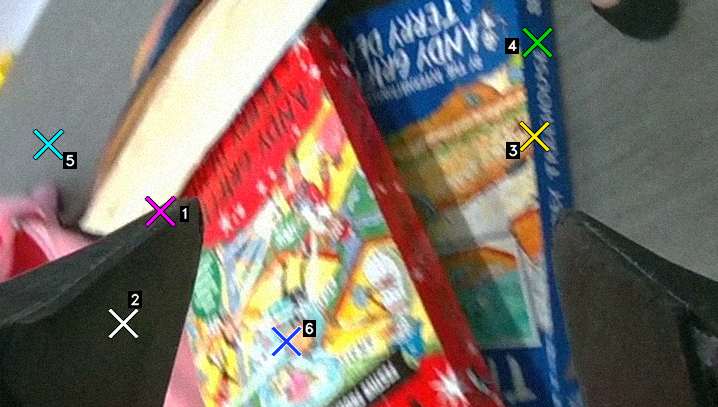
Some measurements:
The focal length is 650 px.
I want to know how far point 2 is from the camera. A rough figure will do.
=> roughly 113 millimeters
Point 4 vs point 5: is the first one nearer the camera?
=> yes
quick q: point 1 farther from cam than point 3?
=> no
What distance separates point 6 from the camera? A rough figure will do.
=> roughly 247 millimeters
